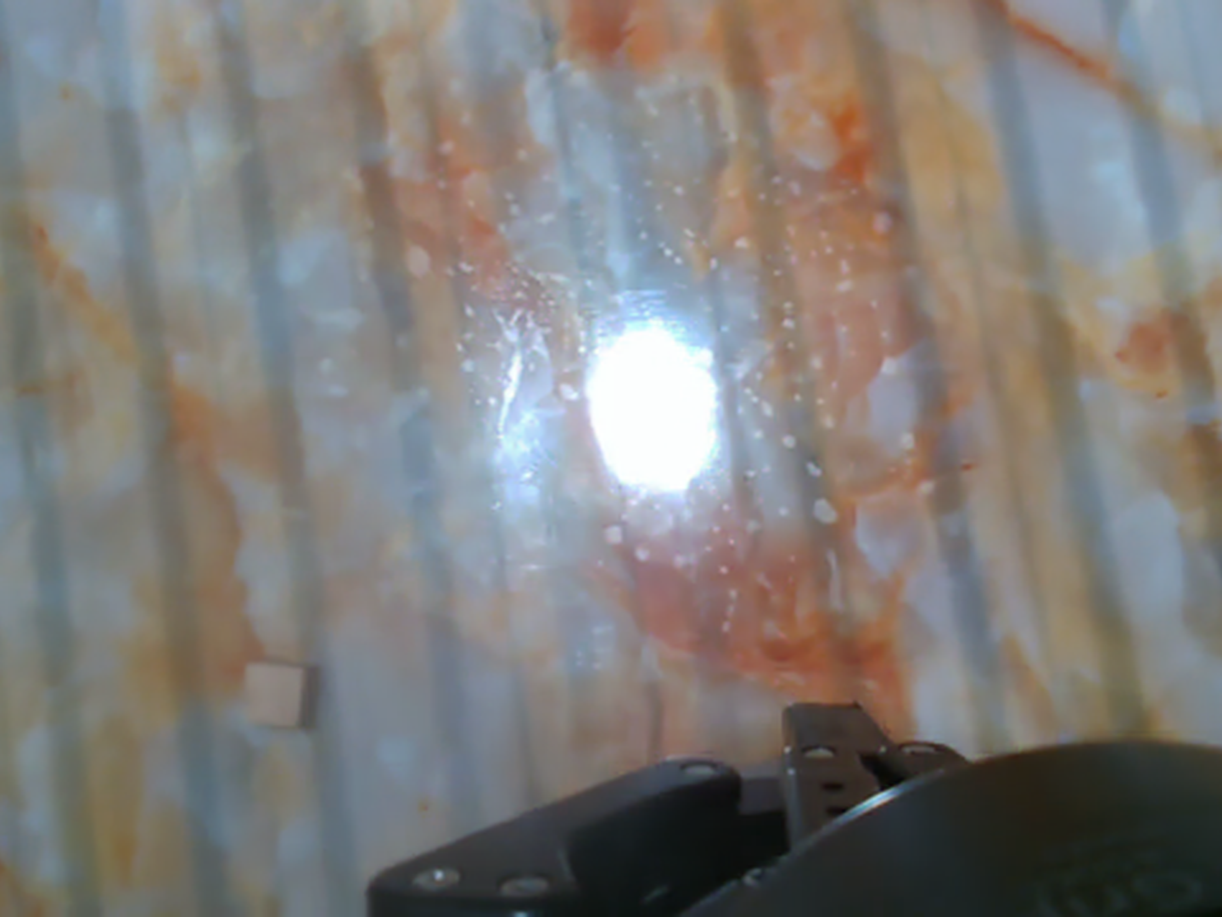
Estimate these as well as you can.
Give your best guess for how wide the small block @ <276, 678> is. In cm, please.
2.2 centimetres.
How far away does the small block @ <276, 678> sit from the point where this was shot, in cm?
40.4 centimetres.
